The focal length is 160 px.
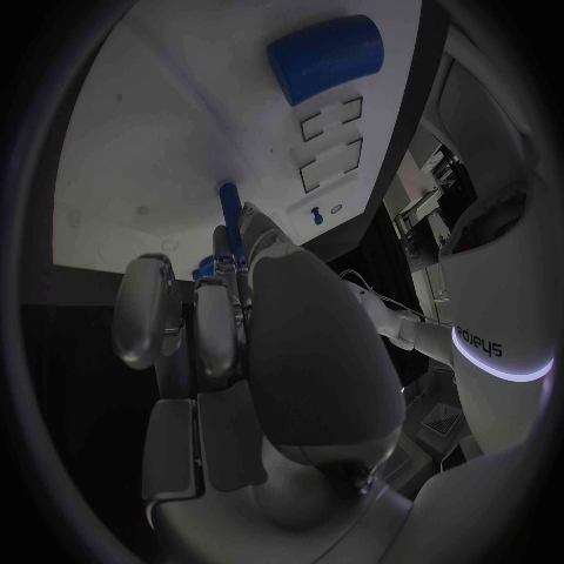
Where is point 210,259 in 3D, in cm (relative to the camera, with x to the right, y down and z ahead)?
(-10.6, -2.8, 23.9)

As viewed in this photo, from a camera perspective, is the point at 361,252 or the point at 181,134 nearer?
the point at 181,134

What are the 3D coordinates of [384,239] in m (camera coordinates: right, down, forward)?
(0.929, -0.294, 1.179)

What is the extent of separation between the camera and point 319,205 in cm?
22.5

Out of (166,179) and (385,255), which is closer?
(166,179)

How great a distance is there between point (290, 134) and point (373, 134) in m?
0.105

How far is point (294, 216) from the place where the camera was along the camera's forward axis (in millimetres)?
235

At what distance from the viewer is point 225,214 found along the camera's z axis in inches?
4.84

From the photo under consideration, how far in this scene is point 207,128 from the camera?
0.076 metres

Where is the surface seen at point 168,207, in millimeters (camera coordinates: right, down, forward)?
(-94, -51, 112)

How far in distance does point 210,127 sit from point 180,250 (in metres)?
0.155

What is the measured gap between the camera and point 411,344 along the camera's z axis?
45.5 cm

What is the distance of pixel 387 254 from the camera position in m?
1.176

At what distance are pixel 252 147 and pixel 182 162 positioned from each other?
0.188ft

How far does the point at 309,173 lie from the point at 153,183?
0.135 metres

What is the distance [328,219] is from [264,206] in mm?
147

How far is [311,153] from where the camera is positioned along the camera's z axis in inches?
4.84

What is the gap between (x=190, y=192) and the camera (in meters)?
0.112

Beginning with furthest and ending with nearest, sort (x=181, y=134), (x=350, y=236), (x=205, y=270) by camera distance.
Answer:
(x=350, y=236) → (x=205, y=270) → (x=181, y=134)

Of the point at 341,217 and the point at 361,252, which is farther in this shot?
the point at 361,252

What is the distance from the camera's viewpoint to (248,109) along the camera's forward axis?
8.6cm

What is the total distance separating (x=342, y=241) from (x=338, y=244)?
0.078ft

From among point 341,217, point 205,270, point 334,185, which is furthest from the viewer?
point 341,217
